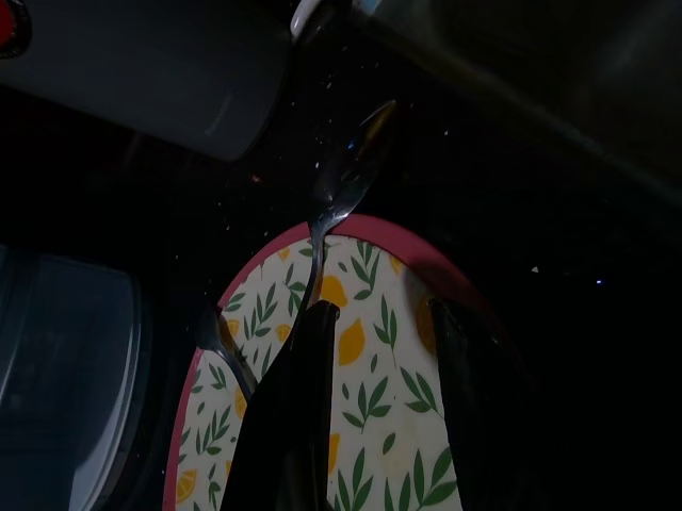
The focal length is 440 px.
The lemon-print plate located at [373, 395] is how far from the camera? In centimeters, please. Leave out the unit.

15.2

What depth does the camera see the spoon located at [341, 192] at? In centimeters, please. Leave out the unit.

18.4

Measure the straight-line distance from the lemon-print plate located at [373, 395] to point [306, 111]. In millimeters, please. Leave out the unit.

177

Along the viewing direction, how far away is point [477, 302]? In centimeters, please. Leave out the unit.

11.0

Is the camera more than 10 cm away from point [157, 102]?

Yep.

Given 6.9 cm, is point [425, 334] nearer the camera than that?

Nope.

